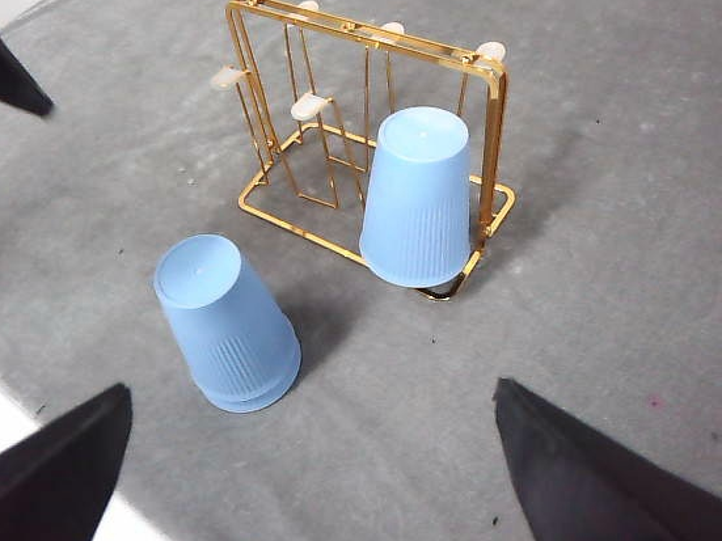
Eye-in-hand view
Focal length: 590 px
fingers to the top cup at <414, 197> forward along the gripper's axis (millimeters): 260
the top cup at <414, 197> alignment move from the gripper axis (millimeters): right 64, down 27
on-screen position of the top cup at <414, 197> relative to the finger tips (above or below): above
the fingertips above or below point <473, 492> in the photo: above
